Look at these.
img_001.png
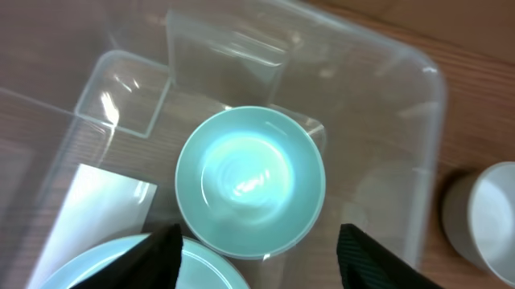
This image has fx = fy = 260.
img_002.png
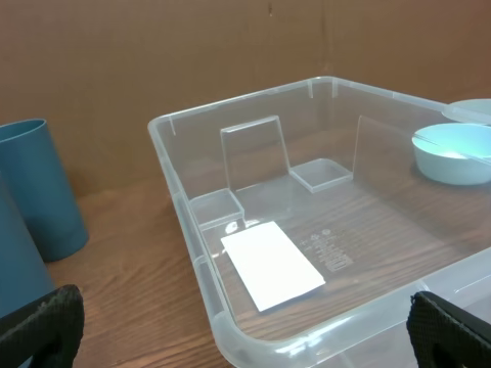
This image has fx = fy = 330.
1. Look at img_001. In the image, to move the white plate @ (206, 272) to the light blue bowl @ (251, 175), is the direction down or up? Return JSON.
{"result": "up"}
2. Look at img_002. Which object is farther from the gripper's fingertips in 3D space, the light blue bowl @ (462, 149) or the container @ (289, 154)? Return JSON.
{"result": "container"}
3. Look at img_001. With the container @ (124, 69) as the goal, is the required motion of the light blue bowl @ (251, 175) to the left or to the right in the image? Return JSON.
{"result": "left"}
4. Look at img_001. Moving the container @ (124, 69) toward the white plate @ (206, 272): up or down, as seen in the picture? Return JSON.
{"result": "down"}
